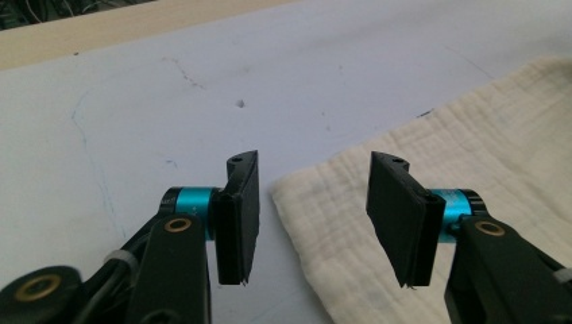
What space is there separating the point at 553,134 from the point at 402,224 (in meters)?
0.22

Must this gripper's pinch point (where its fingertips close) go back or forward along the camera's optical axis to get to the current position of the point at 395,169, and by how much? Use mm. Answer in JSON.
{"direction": "back", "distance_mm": 23}

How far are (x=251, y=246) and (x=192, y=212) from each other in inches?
0.81

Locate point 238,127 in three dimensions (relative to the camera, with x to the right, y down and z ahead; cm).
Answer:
(-2.9, -2.1, 18.3)

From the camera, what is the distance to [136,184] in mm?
154

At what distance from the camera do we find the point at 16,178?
14.9cm

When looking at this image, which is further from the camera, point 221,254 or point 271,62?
point 271,62

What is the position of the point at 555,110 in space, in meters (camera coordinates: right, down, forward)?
(0.212, -0.040, 0.227)

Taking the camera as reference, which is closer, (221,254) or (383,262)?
(221,254)

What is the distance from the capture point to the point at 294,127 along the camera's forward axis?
18.7cm

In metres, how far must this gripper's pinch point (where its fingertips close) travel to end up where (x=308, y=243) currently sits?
0.05

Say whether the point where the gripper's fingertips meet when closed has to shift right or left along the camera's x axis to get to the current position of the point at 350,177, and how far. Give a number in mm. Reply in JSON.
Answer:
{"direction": "right", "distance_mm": 27}

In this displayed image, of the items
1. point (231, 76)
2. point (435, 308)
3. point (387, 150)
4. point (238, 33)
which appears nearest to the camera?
point (435, 308)

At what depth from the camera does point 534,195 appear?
181mm

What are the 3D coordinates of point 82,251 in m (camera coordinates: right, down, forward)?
(-0.092, 0.041, 0.132)

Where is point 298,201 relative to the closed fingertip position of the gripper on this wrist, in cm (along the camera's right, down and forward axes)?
(-0.3, 1.5, 4.6)

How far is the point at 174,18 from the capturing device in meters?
0.24

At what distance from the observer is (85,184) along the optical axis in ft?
0.49

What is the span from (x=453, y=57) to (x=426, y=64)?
0.03m

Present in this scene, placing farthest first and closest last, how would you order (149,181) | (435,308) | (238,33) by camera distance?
(238,33) > (149,181) > (435,308)

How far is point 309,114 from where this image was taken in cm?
19.5

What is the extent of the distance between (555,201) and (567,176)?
29 mm

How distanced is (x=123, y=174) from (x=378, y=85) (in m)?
0.18

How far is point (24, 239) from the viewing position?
0.435ft

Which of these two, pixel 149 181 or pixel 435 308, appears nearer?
pixel 435 308

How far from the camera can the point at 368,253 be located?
0.15 metres

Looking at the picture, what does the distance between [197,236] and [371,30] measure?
0.848 ft
